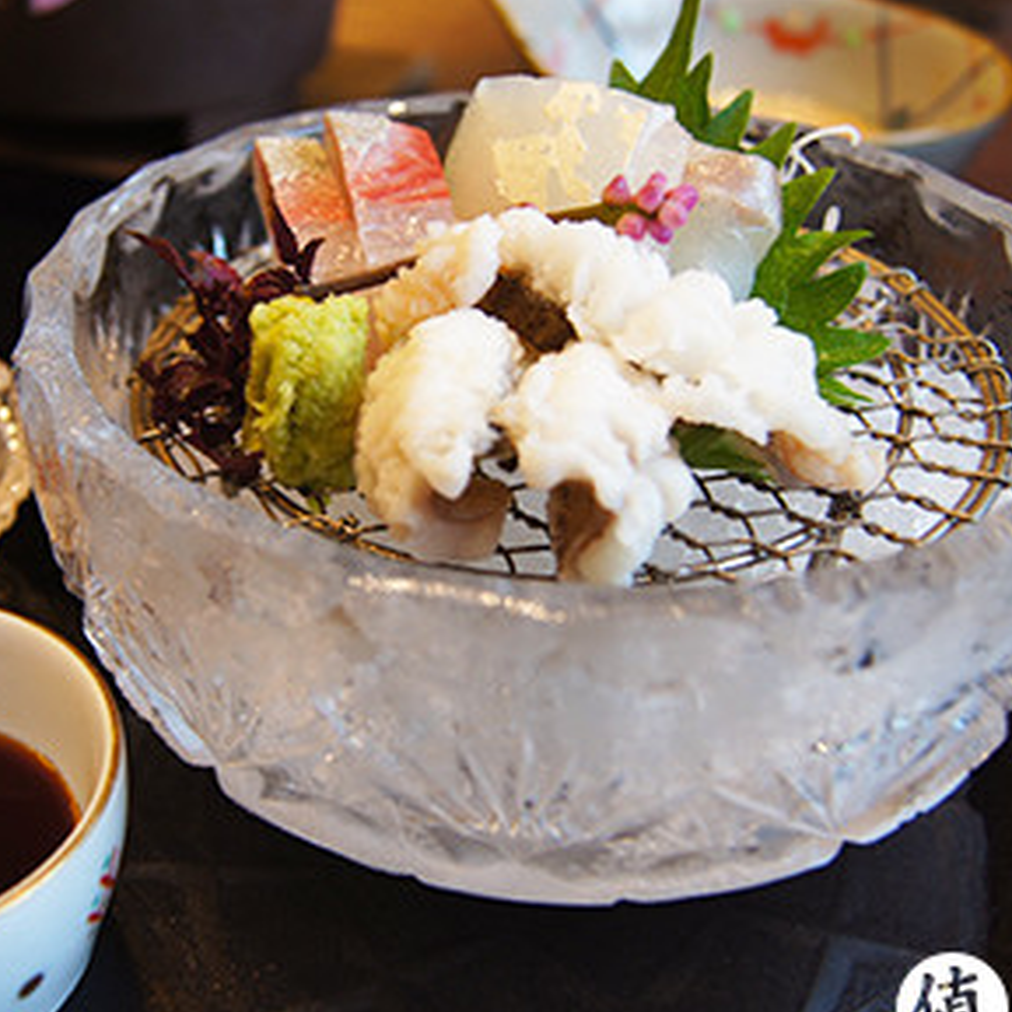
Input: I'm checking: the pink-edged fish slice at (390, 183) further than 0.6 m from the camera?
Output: Nope
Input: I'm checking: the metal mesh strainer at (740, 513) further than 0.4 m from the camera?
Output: Nope
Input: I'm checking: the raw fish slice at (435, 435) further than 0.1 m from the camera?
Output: Yep
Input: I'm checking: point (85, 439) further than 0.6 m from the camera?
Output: Nope
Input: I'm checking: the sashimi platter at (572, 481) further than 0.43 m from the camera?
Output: Nope
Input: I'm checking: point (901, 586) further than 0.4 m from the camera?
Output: Nope
